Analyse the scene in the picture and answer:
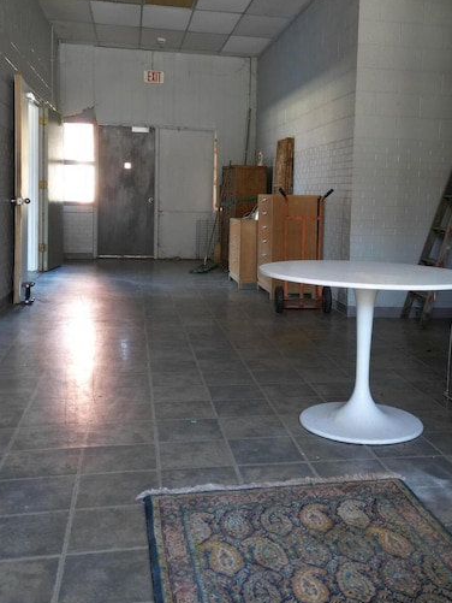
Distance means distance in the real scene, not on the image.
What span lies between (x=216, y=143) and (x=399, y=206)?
5.22 meters

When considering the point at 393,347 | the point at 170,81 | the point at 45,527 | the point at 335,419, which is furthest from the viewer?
the point at 170,81

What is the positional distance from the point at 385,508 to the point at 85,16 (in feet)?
25.7

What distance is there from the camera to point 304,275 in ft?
9.49

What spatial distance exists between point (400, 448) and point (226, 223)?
23.9ft

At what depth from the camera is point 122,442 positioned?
300cm

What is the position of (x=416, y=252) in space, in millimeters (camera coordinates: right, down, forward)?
(1839, -474, 6003)

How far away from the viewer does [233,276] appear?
317 inches

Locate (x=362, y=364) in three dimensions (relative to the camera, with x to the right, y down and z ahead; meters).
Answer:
(0.69, 0.31, 3.19)

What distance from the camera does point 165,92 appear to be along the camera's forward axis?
33.5 feet

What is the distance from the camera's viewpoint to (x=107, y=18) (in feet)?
27.3

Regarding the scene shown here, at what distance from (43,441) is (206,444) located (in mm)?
725

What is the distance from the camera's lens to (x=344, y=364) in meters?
4.35

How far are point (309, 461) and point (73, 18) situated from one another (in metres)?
7.56

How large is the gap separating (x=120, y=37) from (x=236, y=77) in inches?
79.2

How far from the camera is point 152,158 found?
34.2 feet

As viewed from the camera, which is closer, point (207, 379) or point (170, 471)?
point (170, 471)

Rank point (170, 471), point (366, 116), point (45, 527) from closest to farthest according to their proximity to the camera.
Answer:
point (45, 527) → point (170, 471) → point (366, 116)

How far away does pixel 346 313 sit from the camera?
609cm

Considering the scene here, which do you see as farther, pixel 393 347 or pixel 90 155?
pixel 90 155

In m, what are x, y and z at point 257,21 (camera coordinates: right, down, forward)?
(0.41, -3.67, 8.05)

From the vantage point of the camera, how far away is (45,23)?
8363 mm
